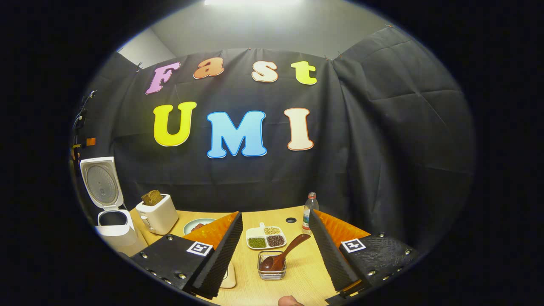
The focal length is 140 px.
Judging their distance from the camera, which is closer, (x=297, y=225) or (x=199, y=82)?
(x=297, y=225)

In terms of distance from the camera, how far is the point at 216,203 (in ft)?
2.35

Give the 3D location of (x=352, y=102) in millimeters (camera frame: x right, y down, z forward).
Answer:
(555, -419, 780)

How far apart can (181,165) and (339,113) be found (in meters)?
1.09

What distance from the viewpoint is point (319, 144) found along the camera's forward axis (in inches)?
33.79

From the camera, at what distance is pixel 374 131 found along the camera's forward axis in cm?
64.5

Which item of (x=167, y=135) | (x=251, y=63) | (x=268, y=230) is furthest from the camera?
(x=251, y=63)

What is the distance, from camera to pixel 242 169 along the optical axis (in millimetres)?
753

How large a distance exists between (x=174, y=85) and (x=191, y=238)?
1.04 meters

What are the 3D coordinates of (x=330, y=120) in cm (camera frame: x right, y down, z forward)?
(38.6, -26.5, 84.1)

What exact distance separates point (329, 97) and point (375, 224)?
98.6 cm

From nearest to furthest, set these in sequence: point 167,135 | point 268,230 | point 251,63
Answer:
point 268,230
point 167,135
point 251,63

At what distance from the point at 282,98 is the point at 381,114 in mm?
642

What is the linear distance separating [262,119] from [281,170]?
36.1 cm

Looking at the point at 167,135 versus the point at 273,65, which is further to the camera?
the point at 273,65

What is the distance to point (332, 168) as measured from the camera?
79.1 centimetres

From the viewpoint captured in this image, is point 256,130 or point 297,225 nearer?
point 297,225

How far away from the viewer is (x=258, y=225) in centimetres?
55.0

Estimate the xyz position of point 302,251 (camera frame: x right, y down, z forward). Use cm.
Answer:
(10.1, 38.0, 35.4)

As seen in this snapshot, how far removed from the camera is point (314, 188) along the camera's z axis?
841mm

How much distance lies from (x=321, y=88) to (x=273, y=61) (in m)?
0.45

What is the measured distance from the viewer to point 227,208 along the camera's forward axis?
72.8 centimetres

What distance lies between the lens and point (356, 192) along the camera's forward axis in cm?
65.5
